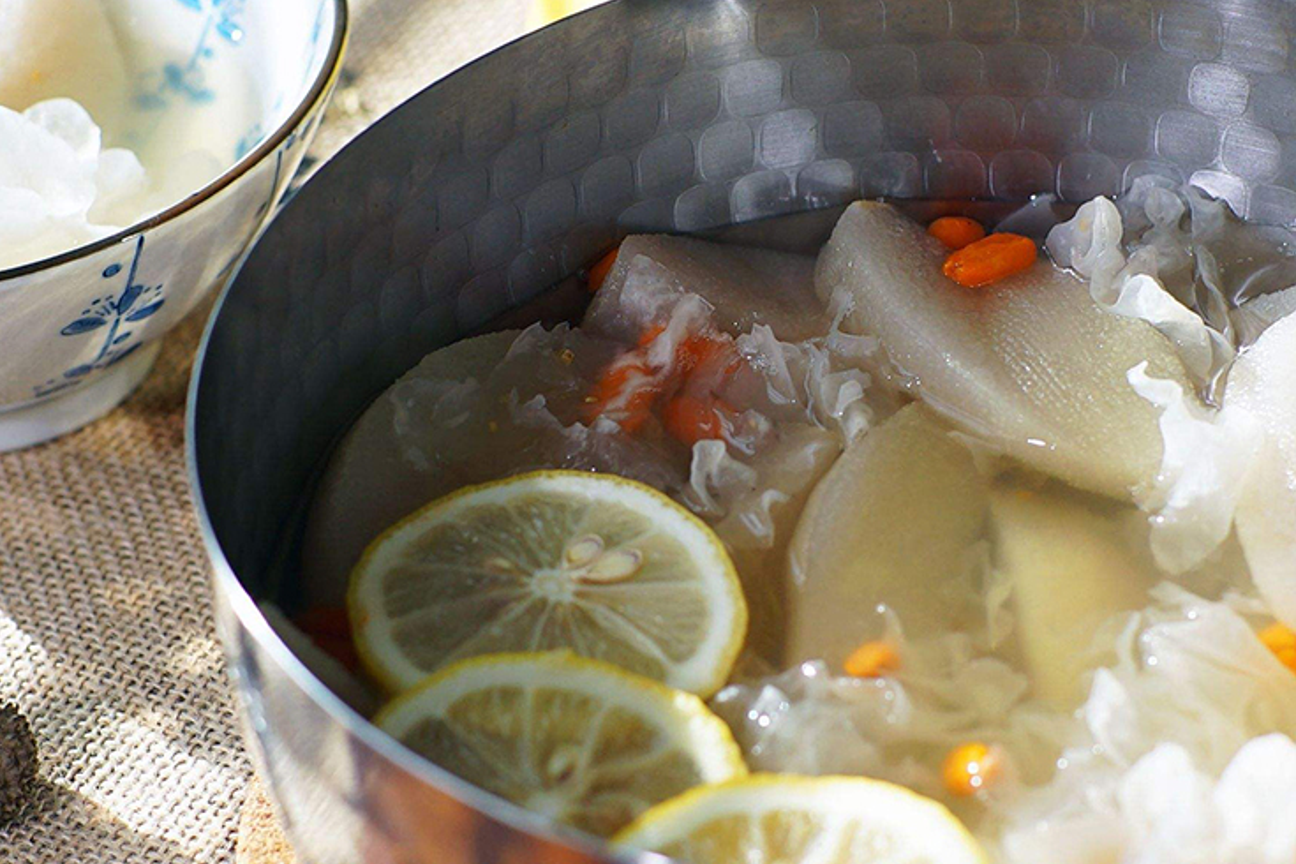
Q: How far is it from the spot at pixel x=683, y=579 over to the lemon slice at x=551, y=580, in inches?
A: 0.7 inches
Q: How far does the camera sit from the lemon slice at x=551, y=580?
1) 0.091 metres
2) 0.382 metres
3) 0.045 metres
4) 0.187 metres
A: 2)
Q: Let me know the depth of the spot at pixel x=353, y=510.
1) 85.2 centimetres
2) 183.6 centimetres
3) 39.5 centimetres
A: 3)
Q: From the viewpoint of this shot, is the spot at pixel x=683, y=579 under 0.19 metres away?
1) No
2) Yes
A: 1)
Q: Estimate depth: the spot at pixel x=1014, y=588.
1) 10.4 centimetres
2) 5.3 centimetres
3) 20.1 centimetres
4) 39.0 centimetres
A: 4)
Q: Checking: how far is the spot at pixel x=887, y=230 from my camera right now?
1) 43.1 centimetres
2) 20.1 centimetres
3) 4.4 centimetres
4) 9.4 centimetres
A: 1)
